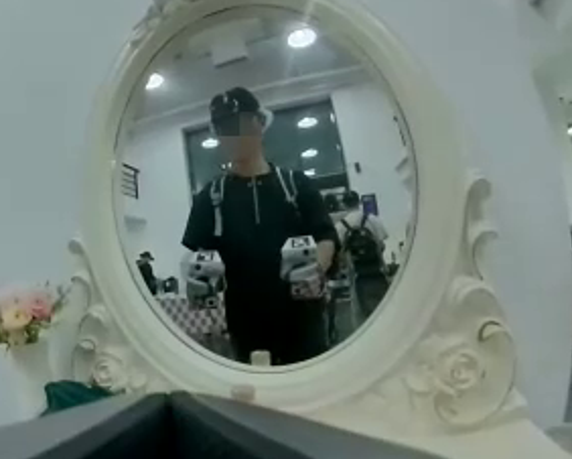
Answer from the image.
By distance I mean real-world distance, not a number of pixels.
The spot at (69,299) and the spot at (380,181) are 51.4 cm apart.
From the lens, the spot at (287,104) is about 46.3 cm away.
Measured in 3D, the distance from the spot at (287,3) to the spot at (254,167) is 27.1 cm.
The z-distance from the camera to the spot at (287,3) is 44.4 cm.
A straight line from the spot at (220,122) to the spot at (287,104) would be 10.6 cm long.
